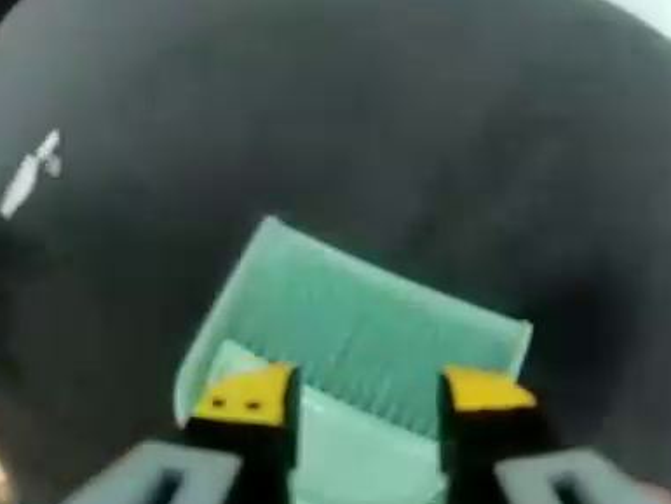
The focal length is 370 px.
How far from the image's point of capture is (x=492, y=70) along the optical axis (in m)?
0.202

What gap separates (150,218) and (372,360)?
0.496 feet

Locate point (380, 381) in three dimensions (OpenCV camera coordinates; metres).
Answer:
(0.020, 0.060, 0.162)

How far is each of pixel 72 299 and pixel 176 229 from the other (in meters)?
0.096

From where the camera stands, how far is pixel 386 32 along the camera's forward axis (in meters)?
0.220

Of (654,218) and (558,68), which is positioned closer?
(654,218)

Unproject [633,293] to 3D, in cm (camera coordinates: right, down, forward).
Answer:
(16.4, 3.1, 15.5)

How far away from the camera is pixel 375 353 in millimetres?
166

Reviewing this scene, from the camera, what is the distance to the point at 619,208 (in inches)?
6.62

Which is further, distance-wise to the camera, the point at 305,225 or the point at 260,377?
the point at 305,225

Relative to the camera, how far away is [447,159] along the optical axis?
0.190m

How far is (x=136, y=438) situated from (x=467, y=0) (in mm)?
379

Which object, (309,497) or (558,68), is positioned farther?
(558,68)

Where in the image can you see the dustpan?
(352, 351)

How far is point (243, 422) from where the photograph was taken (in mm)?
83

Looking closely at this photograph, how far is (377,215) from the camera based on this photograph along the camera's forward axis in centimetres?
18.7

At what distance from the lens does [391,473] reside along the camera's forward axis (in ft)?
0.454

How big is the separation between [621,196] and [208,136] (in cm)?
26.0
